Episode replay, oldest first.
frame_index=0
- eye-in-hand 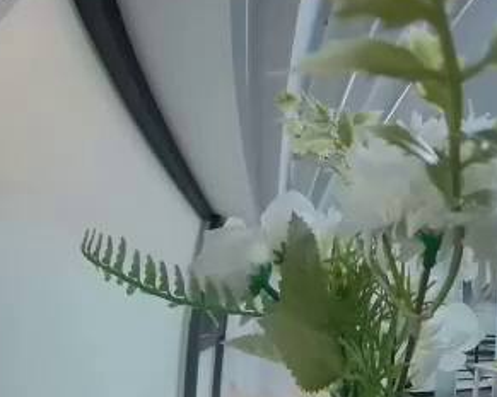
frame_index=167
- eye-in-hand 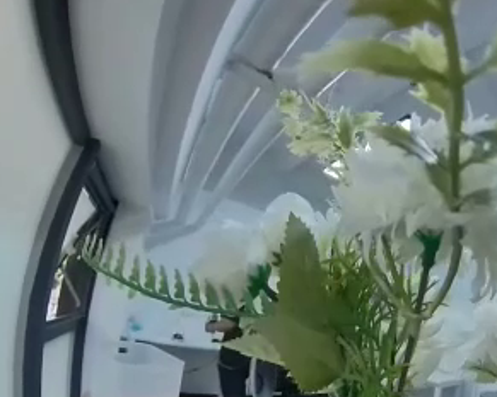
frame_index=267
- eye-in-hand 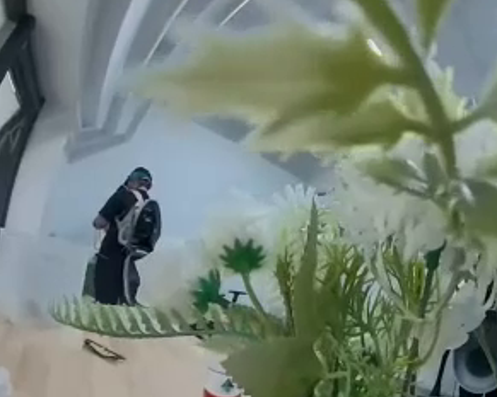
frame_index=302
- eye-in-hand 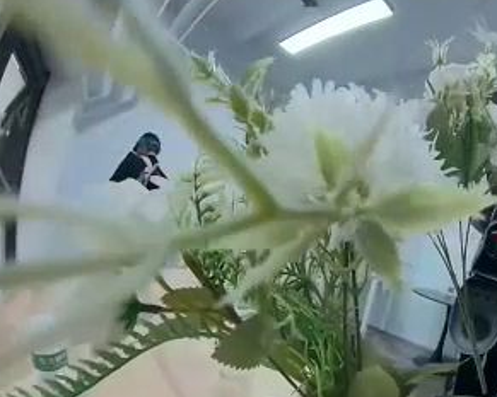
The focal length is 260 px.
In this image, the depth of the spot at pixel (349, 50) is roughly 280.0 centimetres.
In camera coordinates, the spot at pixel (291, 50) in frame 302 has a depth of 250.8 centimetres.
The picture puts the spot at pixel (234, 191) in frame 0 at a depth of 141.6 centimetres.
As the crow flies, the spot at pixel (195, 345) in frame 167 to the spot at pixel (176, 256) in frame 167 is 95.4 centimetres.
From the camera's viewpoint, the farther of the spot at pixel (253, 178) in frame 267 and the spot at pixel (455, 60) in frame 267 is the spot at pixel (253, 178) in frame 267.
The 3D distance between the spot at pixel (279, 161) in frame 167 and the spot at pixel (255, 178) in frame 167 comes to 38.0 centimetres.
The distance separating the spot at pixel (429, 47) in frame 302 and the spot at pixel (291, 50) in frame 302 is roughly 142.3 centimetres.
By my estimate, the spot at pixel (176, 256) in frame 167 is 291.3 centimetres from the camera.
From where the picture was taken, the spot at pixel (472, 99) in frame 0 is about 181.6 centimetres away.
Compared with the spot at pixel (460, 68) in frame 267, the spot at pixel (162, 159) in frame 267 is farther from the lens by 109.5 centimetres.
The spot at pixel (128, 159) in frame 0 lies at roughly 94.7 centimetres from the camera.
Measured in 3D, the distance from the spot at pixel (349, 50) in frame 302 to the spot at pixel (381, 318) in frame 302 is 316.2 centimetres.
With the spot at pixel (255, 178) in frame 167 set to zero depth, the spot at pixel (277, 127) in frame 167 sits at -232.9 centimetres.
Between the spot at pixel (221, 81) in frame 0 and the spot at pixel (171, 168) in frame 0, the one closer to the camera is the spot at pixel (221, 81) in frame 0.
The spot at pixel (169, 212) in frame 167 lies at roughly 273.5 centimetres from the camera.
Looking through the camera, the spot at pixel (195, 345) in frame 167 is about 245.7 centimetres away.
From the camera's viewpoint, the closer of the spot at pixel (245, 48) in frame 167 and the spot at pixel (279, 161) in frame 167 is the spot at pixel (245, 48) in frame 167.
